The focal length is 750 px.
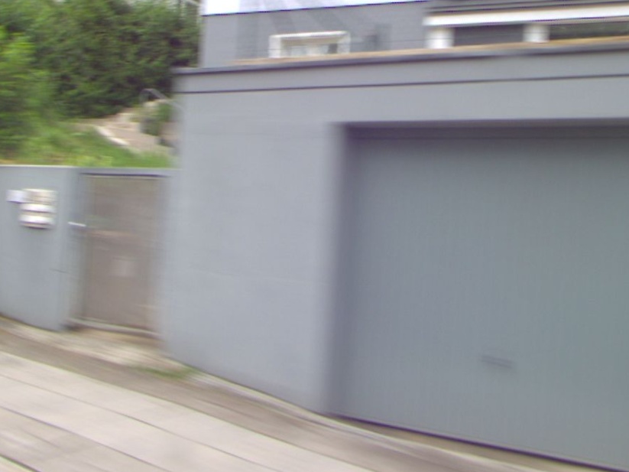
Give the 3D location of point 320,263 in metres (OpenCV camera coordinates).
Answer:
(0.05, 0.20, 5.81)

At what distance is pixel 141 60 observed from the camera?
15210 mm

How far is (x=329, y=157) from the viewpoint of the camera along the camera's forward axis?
5.78 metres

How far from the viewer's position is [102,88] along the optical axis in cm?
1429

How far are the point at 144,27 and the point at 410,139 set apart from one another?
11214mm

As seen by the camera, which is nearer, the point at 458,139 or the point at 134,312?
the point at 458,139

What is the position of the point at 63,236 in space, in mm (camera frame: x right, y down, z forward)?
(-2392, 5, 7220)

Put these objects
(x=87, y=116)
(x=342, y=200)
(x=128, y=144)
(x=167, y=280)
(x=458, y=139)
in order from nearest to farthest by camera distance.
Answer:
(x=458, y=139) → (x=342, y=200) → (x=167, y=280) → (x=128, y=144) → (x=87, y=116)

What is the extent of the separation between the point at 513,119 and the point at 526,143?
0.29 metres

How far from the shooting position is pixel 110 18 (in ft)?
48.7

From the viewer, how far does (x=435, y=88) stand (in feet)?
17.5

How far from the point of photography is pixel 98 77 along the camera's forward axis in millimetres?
14298

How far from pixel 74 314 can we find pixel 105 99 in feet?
26.4

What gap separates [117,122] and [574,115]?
10055 millimetres

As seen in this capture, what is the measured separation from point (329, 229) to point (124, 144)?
21.5 ft

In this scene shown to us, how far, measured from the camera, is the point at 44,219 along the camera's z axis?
7334 millimetres

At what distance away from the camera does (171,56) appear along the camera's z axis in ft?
54.0

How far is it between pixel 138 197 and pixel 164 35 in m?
10.4

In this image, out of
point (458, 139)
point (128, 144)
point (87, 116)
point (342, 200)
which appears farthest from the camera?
point (87, 116)

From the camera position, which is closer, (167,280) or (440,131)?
(440,131)

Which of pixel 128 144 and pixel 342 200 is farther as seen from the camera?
pixel 128 144

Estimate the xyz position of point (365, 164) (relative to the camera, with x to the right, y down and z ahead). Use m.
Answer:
(0.40, -0.54, 5.89)

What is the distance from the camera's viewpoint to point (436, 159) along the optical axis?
560cm
